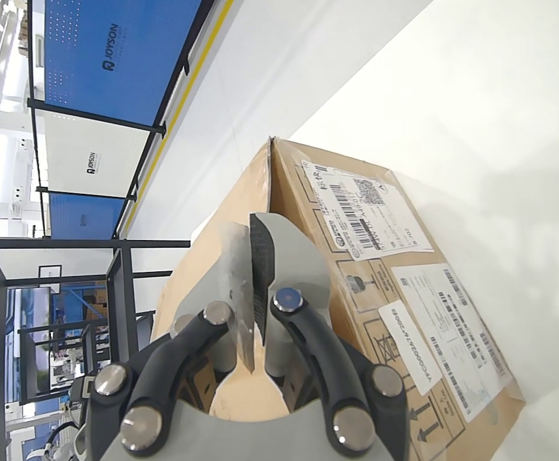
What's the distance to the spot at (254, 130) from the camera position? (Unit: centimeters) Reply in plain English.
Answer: The spot at (254, 130) appears at a camera distance of 155.3 centimeters.
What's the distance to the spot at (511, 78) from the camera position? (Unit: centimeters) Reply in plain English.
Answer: The spot at (511, 78) appears at a camera distance of 22.2 centimeters.
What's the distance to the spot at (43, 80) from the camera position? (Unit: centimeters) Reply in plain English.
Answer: The spot at (43, 80) appears at a camera distance of 179.3 centimeters.
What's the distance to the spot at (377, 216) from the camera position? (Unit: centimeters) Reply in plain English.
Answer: The spot at (377, 216) appears at a camera distance of 22.6 centimeters.
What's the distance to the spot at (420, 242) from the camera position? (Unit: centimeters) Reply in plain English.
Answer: The spot at (420, 242) appears at a camera distance of 24.4 centimeters.
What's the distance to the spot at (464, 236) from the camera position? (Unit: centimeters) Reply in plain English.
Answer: The spot at (464, 236) appears at a camera distance of 25.6 centimeters.
